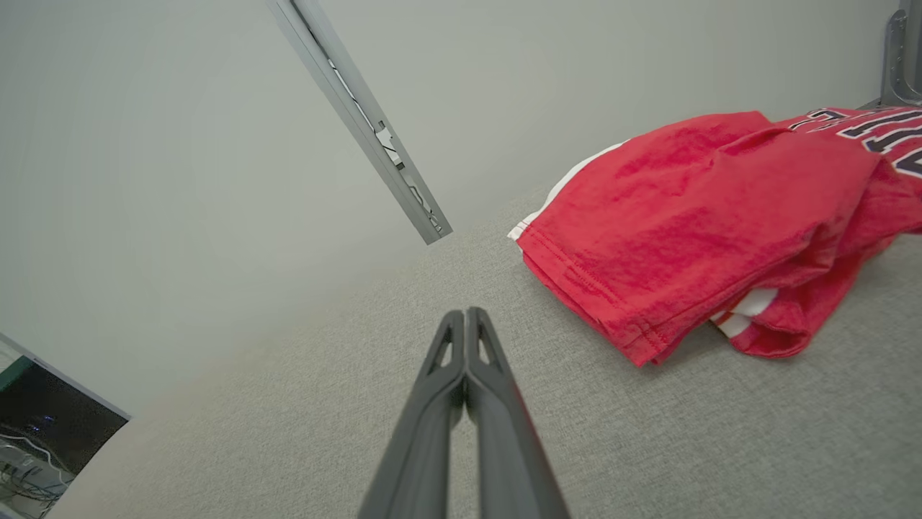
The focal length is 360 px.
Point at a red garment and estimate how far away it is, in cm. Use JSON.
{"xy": [735, 206], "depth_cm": 17.8}
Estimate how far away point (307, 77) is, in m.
0.644
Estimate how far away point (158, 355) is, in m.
0.900
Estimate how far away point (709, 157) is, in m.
0.220
